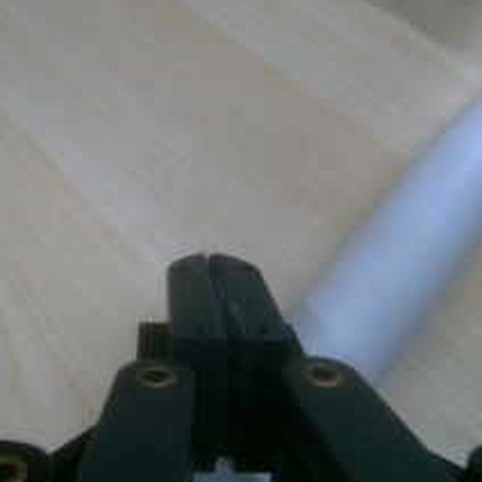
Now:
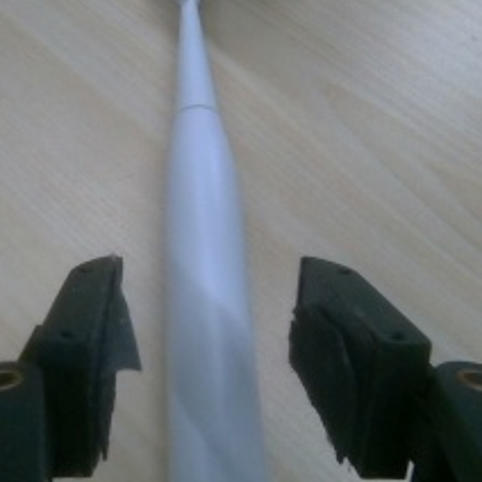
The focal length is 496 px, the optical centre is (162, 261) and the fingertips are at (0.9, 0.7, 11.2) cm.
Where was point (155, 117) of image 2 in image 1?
[356, 102]
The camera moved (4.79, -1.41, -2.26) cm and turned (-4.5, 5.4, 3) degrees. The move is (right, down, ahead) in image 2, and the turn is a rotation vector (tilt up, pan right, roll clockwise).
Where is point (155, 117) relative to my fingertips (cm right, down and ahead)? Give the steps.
Match in image 1: (356, 102)
Lens distortion: small
With the camera's turn undone = (356, 102) rotated by (4.5, -5.4, -3) degrees = (299, 55)
Disparity in x = 299 - 155 = 144 px
Pixels from centre = 299 - 162 = 137 px
Depth = (focal length * move right - pixels from centre * move ahead) / disparity = (496 * 4.79 - 137 * (-2.26)) / 144 = (2375.84 - (-309.62)) / 144 = 2685.46 / 144 = 18.6 cm
Right of the camera = (x - centre x) * depth / focal length = (155 - 162) * 18.6 / 496 = -0.3 cm
Down from the camera = (y - centre y) * depth / focal length = (117 - 261) * 18.6 / 496 = -5.4 cm
From the fingertips = (right, down, depth) - fingertips = (-0.3, -5.4, 18.6) - (0.9, 0.7, 11.2) = (-1.2, -6.1, 7.4) cm
Would the fingertips close on that exact spot? no
